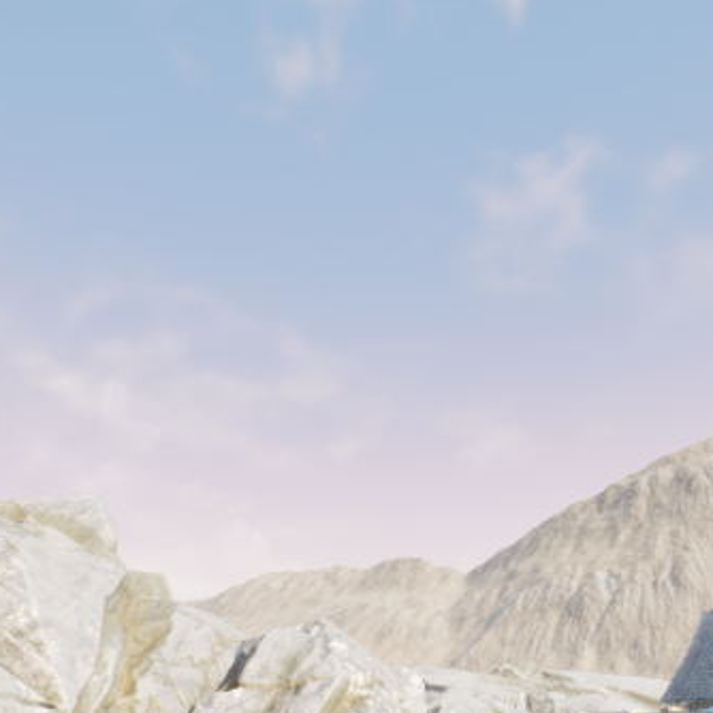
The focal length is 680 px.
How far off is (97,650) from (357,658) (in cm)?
876

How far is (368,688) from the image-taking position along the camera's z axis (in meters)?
23.2

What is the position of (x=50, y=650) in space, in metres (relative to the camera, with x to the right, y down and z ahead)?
(-8.63, 8.67, 20.37)

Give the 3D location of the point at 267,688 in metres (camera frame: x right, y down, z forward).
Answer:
(-3.04, 11.71, 23.06)

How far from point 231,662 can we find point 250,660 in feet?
7.77

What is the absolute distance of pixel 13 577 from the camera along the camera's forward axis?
2221 cm

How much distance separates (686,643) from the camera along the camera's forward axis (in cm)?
6490

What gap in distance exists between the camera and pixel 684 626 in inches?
2667

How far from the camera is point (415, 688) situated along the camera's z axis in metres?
24.3

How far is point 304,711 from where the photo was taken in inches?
830

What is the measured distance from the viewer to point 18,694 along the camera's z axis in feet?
61.6

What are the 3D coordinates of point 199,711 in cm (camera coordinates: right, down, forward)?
(-508, 1180, 2194)

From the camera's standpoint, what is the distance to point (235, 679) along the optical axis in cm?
2362

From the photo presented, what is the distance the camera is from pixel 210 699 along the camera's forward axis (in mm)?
22448
